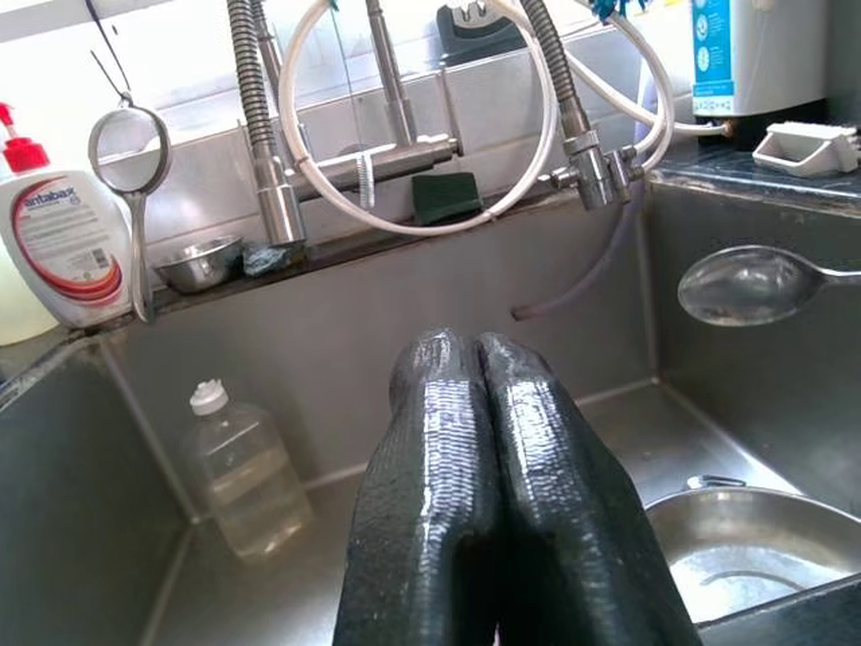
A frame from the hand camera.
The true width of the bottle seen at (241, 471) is 7.5 cm.
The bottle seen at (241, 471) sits 47.4 cm from the camera.
